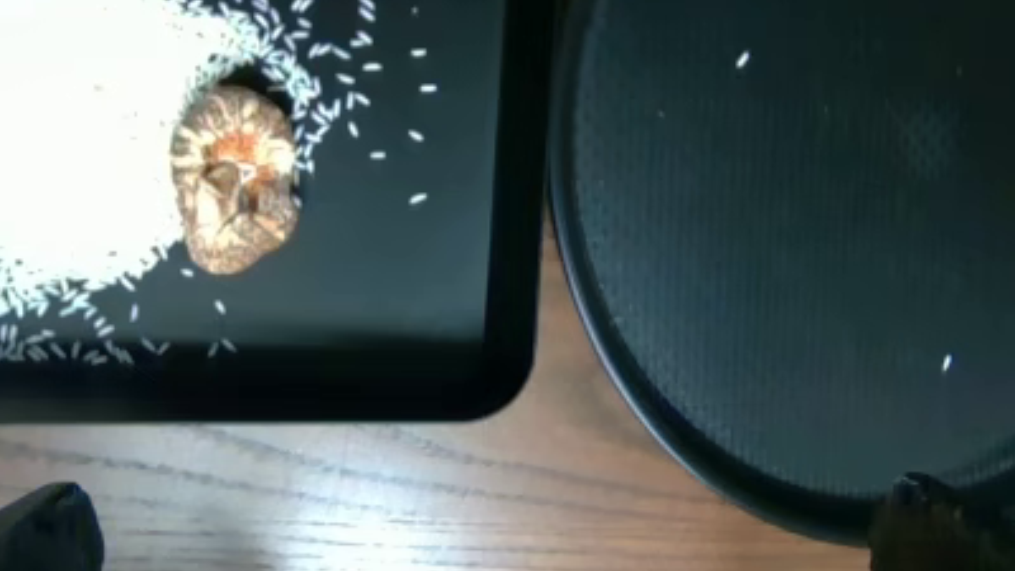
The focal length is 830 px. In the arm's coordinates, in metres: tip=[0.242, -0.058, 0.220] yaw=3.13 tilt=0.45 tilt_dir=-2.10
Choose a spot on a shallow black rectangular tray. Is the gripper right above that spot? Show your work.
Shallow black rectangular tray: at (376, 321)
Going straight down, the gripper lands at: (349, 277)
Gap right in the image ≈ 0.010 m
Gap up in the image ≈ -0.018 m
Image right, in the arm's axes = (cos(yaw), sin(yaw)) = (cos(3.13), sin(3.13)) = (-1.000, 0.012)
Image up, in the arm's axes = (-sin(yaw), cos(yaw)) = (-0.012, -1.000)
Move = gap right × image right + gap up × image up = 0.010 × (-1.000, 0.012) + (-0.018) × (-0.012, -1.000) = (-0.010, 0.018) m
New position = tip + move = (0.242, -0.058) + (-0.010, 0.018) = (0.232, -0.040) m
Distance to move = √((-0.010)² + 0.018²) = 0.021 m
Lined up (within 0.02 m)? 0.021 ≥ 0.02, so no
